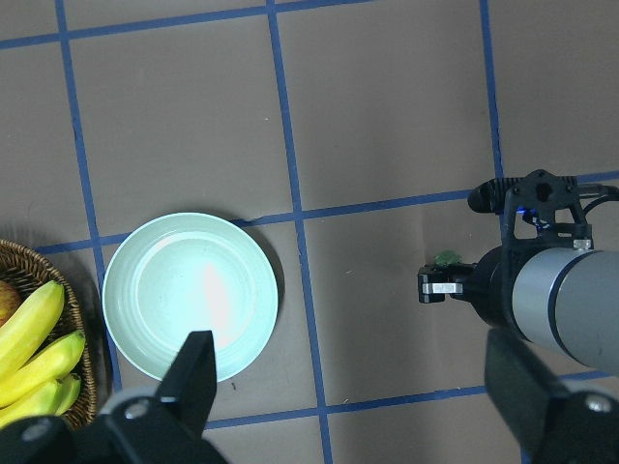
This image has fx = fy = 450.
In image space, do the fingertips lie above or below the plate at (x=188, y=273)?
The fingertips appear below the plate at (x=188, y=273) in the picture.
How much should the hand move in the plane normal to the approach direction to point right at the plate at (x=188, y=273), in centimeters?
The gripper should go 16.8 centimeters to the left and 8.5 centimeters down.
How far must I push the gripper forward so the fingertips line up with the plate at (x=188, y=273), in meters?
The plate at (x=188, y=273) is 0.348 meters ahead.
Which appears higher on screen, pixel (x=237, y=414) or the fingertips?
In the photo, the fingertips appear higher than pixel (x=237, y=414).
